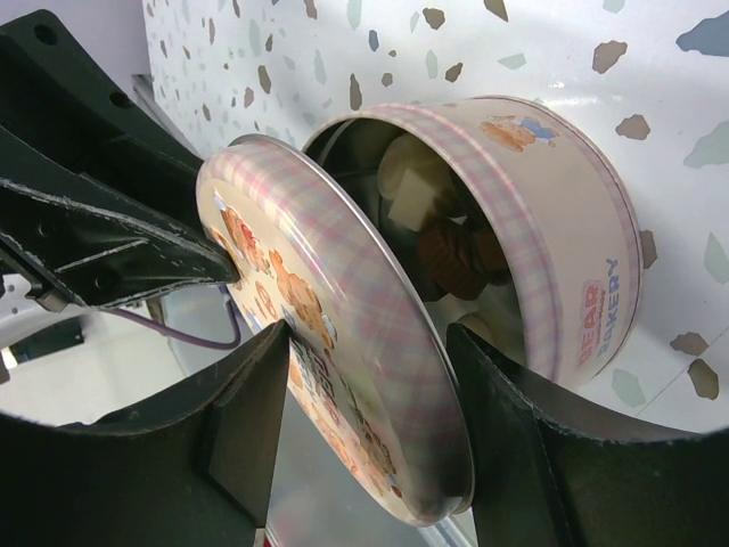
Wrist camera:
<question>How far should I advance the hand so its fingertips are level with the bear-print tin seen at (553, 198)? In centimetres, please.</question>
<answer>1.8</answer>
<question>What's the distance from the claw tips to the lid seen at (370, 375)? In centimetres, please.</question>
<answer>5.3</answer>
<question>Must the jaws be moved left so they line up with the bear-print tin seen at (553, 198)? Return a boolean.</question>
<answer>False</answer>
